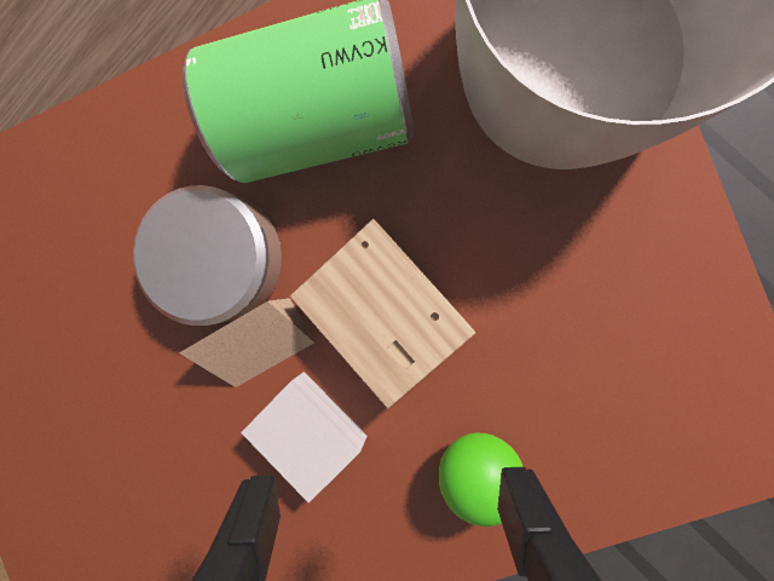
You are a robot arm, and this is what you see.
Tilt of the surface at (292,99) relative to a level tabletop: 26 degrees
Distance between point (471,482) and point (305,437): 0.100 meters
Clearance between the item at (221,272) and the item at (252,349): 0.004 meters
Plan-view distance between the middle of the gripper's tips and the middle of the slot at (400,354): 0.020 meters
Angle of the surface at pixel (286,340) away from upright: 42 degrees
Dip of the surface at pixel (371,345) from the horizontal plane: 0 degrees
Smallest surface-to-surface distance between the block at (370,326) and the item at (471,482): 0.042 meters
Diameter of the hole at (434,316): 0.005 meters
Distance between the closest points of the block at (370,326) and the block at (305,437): 0.032 meters
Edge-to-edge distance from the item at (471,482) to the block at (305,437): 0.048 meters
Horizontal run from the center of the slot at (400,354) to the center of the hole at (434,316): 0.029 meters
